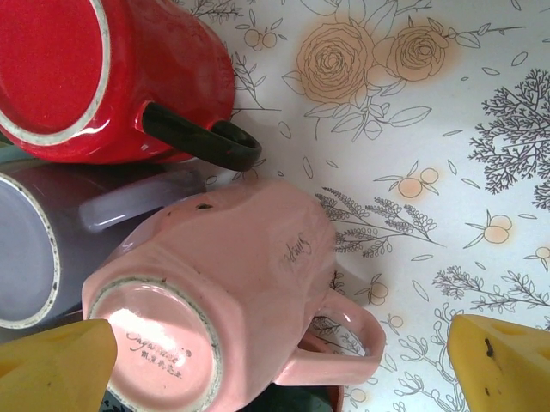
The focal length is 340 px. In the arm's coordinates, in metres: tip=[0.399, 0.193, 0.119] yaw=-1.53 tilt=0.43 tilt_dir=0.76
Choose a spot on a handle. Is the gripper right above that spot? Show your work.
Handle: pixel (226, 146)
Where the gripper would land: (298, 303)
Offset right in the picture ≈ -0.040 m
Offset up in the picture ≈ 0.056 m
Picture right, in the arm's axes = (cos(yaw), sin(yaw)) = (cos(-1.53), sin(-1.53)) = (0.041, -0.999)
Picture up, in the arm's axes = (-sin(yaw), cos(yaw)) = (0.999, 0.041)
Move = offset right × picture right + offset up × picture up = -0.040 × (0.041, -0.999) + 0.056 × (0.999, 0.041) = (0.054, 0.042) m
Goal = tip + move = (0.399, 0.193) + (0.054, 0.042) = (0.453, 0.235) m
Length of the move = √(0.054² + 0.042²) = 0.068 m
Lined up (within 0.02 m)? 0.068 ≥ 0.02, so no
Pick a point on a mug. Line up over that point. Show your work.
Mug: pixel (210, 295)
Where the gripper would land: (298, 303)
Offset right in the picture ≈ -0.019 m
Offset up in the picture ≈ 0.012 m
Picture right, in the arm's axes = (cos(yaw), sin(yaw)) = (cos(-1.53), sin(-1.53)) = (0.041, -0.999)
Picture up, in the arm's axes = (-sin(yaw), cos(yaw)) = (0.999, 0.041)
Move = offset right × picture right + offset up × picture up = -0.019 × (0.041, -0.999) + 0.012 × (0.999, 0.041) = (0.011, 0.019) m
Goal = tip + move = (0.399, 0.193) + (0.011, 0.019) = (0.410, 0.212) m
Length of the move = √(0.011² + 0.019²) = 0.022 m
Lined up before the move (within 0.02 m)? 0.022 ≥ 0.02, so no
